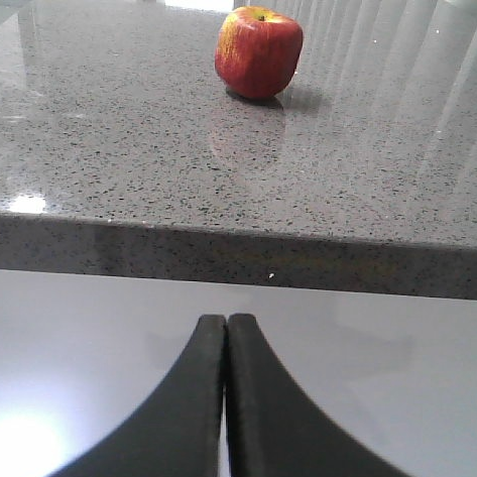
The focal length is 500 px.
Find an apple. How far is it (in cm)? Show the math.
Location: (259, 39)
Edges: (217, 42), (295, 64)
Size in pixels = sqrt((295 - 217)**2 + (64 - 42)**2) = 81 px
True size ~ 6.6 cm
Depth = focal length * true size / size in pixels = 500 * 6.6 / 81 = 40.7 cm
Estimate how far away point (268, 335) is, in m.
0.29
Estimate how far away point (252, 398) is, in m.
0.08
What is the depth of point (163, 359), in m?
0.31
